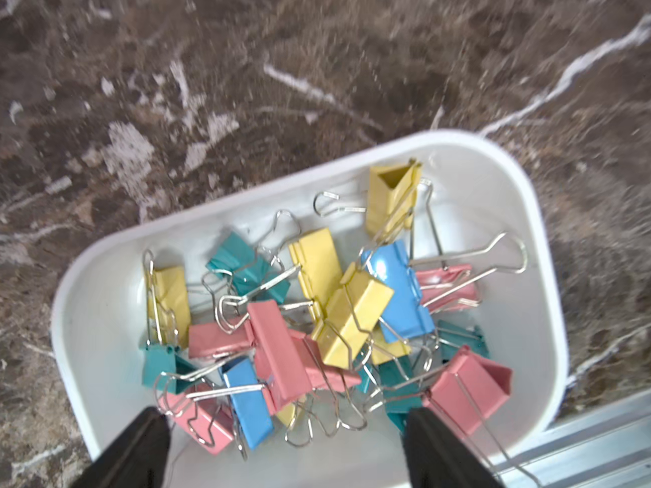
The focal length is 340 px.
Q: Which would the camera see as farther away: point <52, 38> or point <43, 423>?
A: Point <43, 423>
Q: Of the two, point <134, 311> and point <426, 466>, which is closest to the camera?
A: Point <426, 466>
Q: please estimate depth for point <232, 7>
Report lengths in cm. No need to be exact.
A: 20 cm
